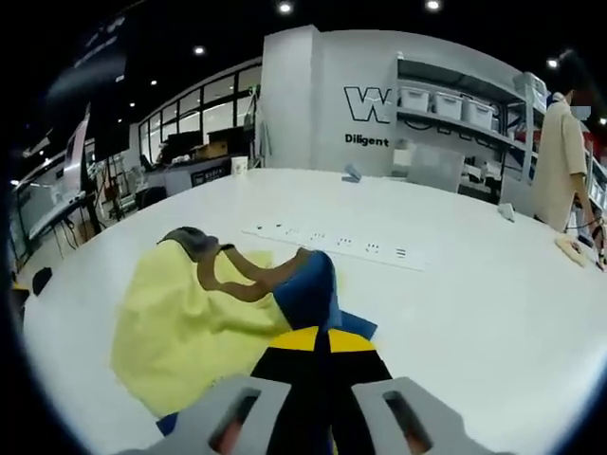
**Question:** Please tell me the depth of pixel [357, 159] as seen from the camera. Tell me briefly.
**Answer:** About 2.336 meters from the camera.

**Question:** Please tell me the depth of the blue cloth seen at [309, 290] as seen from the camera. Tell me briefly.
**Answer:** About 0.140 meters from the camera.

**Question:** Please tell me the depth of pixel [306, 90] as seen from the camera. Tell me briefly.
**Answer:** About 1.884 meters from the camera.

**Question:** Please tell me the depth of pixel [349, 256] as seen from the camera. Tell me briefly.
**Answer:** About 0.269 meters from the camera.

**Question:** Please tell me the depth of pixel [275, 334] as seen from the camera. Tell me briefly.
**Answer:** About 0.136 meters from the camera.

**Question:** Please tell me the depth of pixel [171, 101] as seen from the camera. Tell me briefly.
**Answer:** About 3.288 meters from the camera.

**Question:** Given 0.3 meters, is pixel [409, 264] nearer the camera than that? Yes or no?
**Answer:** Yes

**Question:** At what distance from the camera does pixel [341, 146] appear? Answer in a sentence.
**Answer:** The depth is 2.325 meters.

